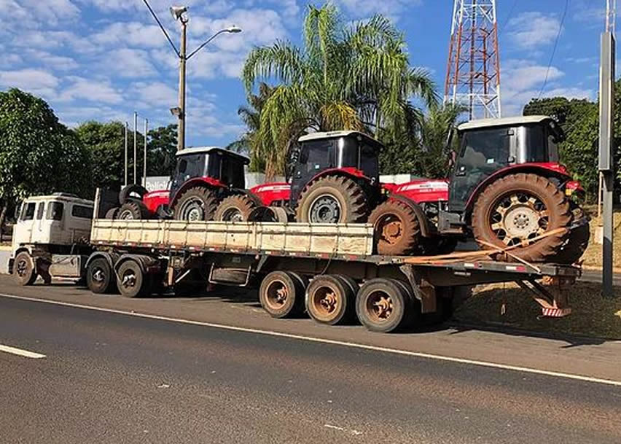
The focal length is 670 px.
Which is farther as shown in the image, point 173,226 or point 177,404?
point 173,226

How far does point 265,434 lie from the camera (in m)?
5.32

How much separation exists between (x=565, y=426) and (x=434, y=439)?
4.29 feet

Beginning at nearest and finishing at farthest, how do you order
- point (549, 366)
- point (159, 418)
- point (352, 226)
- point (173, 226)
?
1. point (159, 418)
2. point (549, 366)
3. point (352, 226)
4. point (173, 226)

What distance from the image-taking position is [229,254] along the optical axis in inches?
535

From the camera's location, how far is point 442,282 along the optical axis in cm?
1098

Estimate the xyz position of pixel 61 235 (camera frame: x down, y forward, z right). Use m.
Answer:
(0.36, 18.52, -6.88)

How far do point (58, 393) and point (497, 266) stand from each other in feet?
21.0

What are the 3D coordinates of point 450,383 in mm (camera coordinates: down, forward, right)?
(1742, 7238, 1517)

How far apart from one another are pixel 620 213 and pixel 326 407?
32.9m

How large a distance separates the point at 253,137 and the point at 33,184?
8615 mm

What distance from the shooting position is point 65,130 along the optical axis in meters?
33.8

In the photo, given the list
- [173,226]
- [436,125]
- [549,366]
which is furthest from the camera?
[436,125]

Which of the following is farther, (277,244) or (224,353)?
(277,244)

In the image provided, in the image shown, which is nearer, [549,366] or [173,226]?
[549,366]

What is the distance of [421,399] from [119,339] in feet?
15.9

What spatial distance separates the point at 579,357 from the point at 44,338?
746cm

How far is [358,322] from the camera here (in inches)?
472

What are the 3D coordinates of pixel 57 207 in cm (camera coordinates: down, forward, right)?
(-40, 1850, -698)

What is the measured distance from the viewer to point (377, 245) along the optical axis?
11.5 metres

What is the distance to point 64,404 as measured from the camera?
613cm

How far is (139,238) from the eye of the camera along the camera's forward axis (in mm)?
15430

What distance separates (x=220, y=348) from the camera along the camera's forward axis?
29.3 feet
